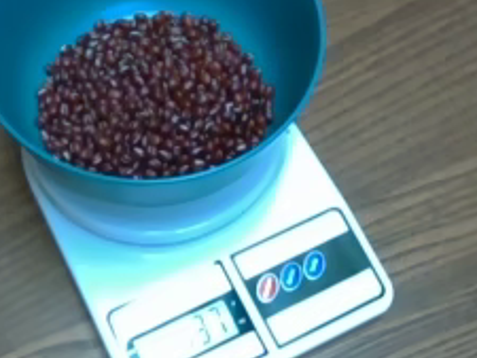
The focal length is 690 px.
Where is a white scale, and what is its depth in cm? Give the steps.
Location: (232, 278)
Endpoints: (82, 293), (330, 178)
Size in pixels = sqrt((330 - 82)^2 + (293 - 178)^2) = 273 px
Physical size ≈ 15.1 cm
Distance from the camera = focal length * physical size / size in pixels = 690 * 15.1 / 273 = 38.2 cm
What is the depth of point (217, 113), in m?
0.371
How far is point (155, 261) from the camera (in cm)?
36.8
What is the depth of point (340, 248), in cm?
37.5
